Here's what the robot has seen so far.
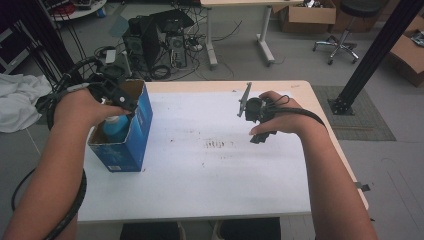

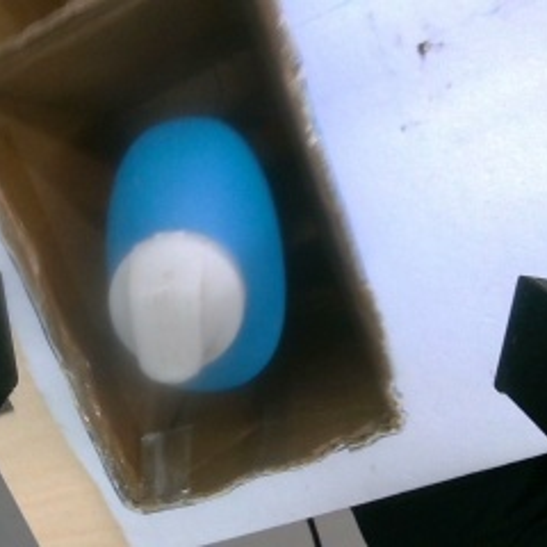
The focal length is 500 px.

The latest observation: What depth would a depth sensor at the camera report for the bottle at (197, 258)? 11.2cm
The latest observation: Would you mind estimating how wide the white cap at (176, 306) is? 3.1cm
